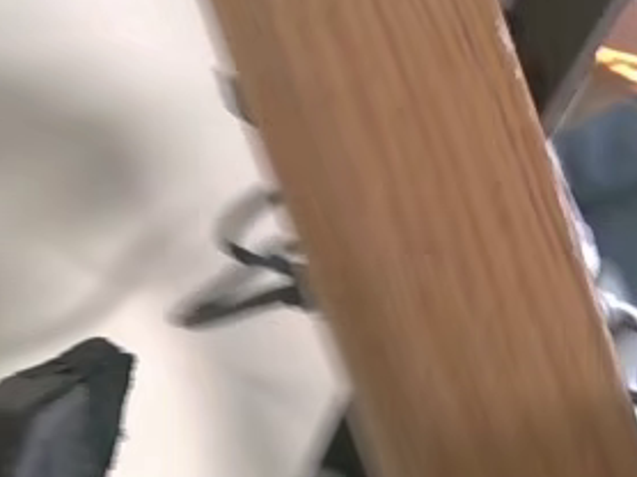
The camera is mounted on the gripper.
Operator: Less than 130 millimeters from the camera: is that where the point at (406,193) is?
a. No
b. Yes
Robot: b
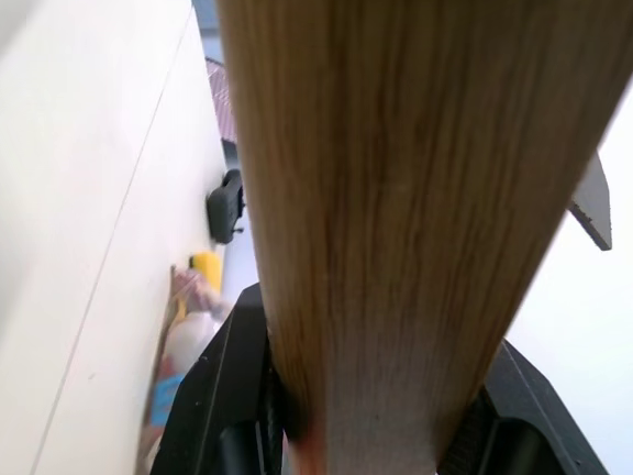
Operator: Less than 480 millimeters from the camera: is that where the point at (69,349) is?
a. No
b. Yes
Robot: b
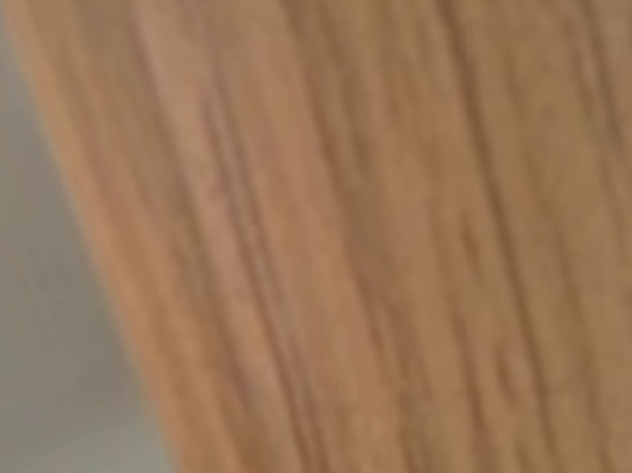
Operator: Less than 20 millimeters from the camera: is that where the point at (159,135) is?
a. Yes
b. No
Robot: b
